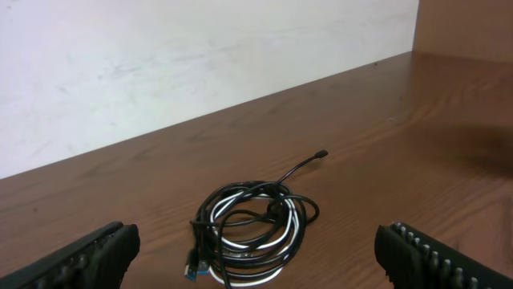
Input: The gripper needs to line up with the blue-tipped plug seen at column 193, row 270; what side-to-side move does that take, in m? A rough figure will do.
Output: left by 0.07
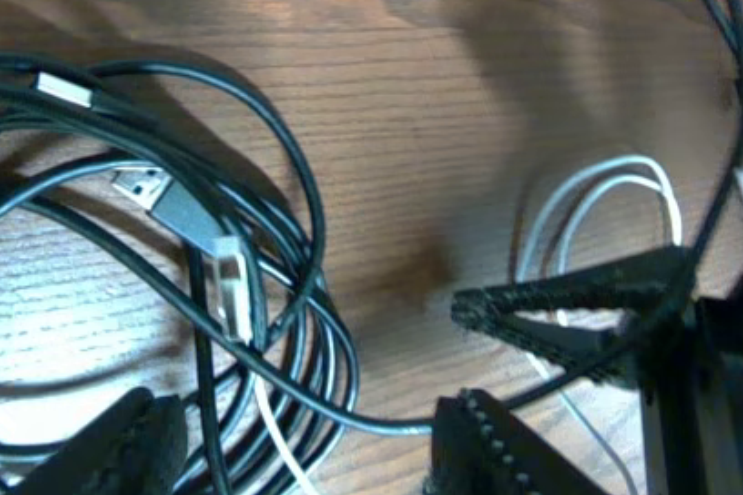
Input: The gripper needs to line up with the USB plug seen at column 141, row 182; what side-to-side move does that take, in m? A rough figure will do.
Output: left by 0.05
